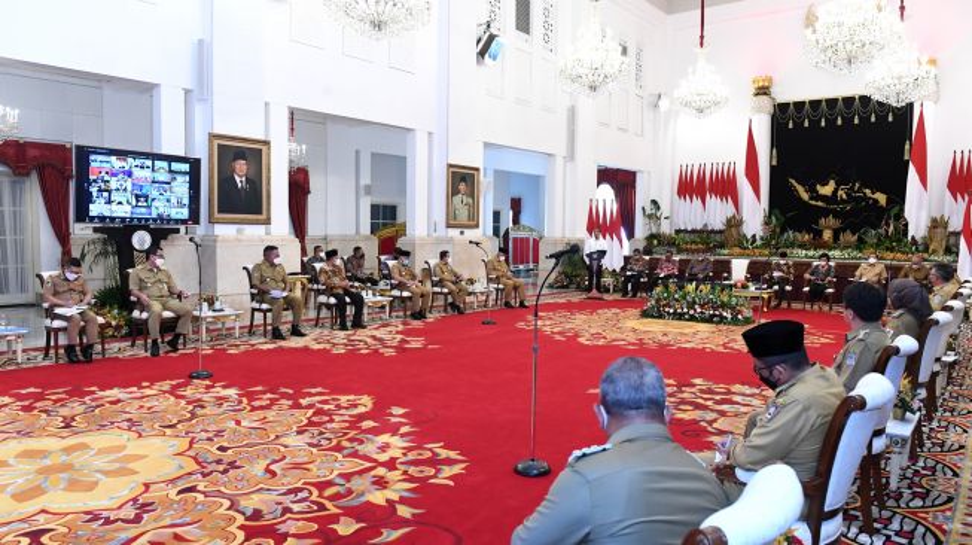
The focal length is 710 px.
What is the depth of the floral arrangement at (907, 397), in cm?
393.4
